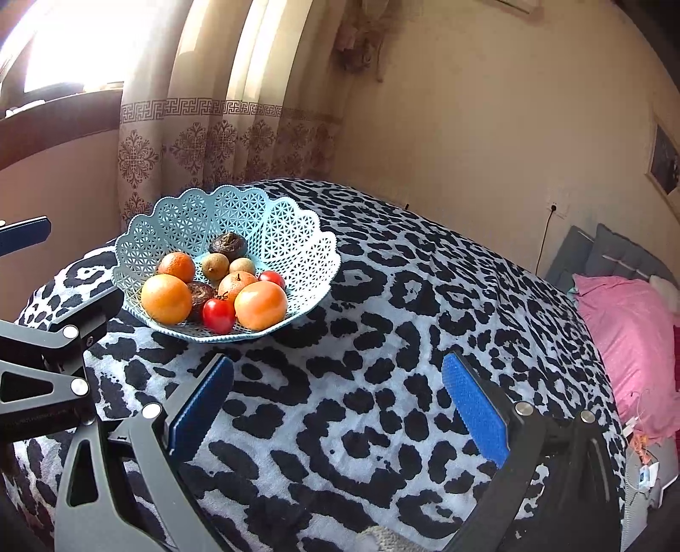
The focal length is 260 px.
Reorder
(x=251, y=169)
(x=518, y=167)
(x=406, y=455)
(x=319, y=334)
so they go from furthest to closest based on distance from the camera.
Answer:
(x=518, y=167), (x=251, y=169), (x=319, y=334), (x=406, y=455)

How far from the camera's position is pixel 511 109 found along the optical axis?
107.0cm

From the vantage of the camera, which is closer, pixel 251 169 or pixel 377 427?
pixel 377 427

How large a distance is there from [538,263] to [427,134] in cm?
111.1

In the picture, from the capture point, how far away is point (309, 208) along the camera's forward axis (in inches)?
16.95

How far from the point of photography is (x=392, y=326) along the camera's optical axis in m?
0.261

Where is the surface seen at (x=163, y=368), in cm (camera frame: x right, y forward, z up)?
(-13.1, 15.7, -6.6)

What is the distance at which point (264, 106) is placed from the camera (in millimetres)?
829

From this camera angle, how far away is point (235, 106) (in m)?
0.659

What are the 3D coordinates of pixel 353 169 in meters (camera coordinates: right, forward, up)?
(0.106, 1.609, 0.729)

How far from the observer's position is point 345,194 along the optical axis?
1.732 feet

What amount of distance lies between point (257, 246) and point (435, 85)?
1.595m

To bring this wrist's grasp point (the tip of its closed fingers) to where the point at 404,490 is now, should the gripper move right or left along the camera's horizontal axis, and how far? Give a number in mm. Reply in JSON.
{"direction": "right", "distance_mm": 45}

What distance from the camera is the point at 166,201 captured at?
0.783 ft

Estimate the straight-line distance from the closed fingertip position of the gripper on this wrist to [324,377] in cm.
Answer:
8.1

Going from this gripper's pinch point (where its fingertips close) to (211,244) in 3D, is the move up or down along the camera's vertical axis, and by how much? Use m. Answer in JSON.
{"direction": "up", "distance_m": 0.076}

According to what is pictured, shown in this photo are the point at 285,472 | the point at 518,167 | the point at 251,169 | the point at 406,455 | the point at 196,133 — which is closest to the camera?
the point at 285,472

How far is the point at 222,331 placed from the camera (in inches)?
7.33

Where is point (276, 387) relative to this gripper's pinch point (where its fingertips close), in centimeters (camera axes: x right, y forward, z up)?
(-4.7, 5.1, -4.3)

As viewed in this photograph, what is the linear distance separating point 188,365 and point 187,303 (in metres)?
0.048

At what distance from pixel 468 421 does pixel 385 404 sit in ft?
0.389

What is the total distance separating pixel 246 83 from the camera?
2.159 ft

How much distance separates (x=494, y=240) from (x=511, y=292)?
1.305m

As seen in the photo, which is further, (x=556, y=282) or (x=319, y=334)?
(x=556, y=282)

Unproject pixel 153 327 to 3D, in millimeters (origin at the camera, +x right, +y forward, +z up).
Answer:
(-121, 139, -31)

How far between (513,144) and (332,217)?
58.86 inches
